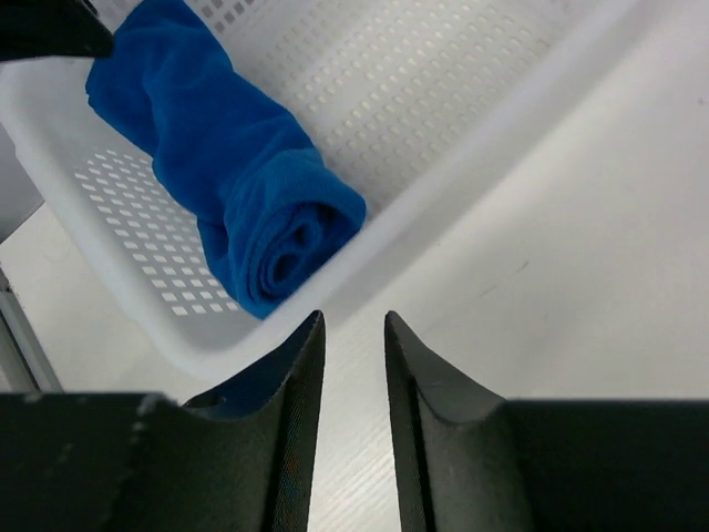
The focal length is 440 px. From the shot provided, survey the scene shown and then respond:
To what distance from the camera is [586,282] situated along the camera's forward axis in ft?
0.87

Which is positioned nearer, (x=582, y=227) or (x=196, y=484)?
(x=196, y=484)

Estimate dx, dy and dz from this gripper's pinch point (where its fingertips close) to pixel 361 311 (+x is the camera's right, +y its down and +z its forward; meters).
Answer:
(0.003, 0.014, 0.147)

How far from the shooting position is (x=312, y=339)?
11.6 cm

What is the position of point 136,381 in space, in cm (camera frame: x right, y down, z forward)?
(-17.0, 8.8, 33.2)

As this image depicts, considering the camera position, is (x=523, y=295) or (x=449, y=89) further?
(x=449, y=89)

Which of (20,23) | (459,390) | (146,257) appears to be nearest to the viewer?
(459,390)

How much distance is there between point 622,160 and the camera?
10.77 inches

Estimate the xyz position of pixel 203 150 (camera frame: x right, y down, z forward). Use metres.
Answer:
(-0.101, -0.076, 0.283)

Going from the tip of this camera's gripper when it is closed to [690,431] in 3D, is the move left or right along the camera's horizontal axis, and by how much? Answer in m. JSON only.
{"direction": "right", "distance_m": 0.027}

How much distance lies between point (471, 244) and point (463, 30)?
160 millimetres

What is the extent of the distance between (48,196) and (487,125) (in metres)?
0.24

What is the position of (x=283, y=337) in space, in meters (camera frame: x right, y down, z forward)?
(-0.034, 0.032, 0.197)

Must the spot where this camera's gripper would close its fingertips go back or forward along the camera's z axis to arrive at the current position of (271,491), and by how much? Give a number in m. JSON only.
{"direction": "back", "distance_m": 0.085}

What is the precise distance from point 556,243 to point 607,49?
140 millimetres

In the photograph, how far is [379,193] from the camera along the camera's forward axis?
30.7 cm

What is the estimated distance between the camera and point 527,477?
0.03 meters

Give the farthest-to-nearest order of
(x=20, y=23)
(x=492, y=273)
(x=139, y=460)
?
(x=492, y=273) → (x=20, y=23) → (x=139, y=460)

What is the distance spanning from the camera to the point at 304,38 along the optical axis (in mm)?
348

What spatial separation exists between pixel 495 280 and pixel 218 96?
0.712ft

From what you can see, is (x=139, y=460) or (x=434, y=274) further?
(x=434, y=274)

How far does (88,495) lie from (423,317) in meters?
0.26

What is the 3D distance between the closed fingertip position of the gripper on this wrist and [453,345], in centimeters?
14.5

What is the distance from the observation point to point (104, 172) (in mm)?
280

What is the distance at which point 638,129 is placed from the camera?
27.5 centimetres

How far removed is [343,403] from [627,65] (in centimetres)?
29.2

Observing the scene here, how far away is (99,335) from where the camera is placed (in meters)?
0.35
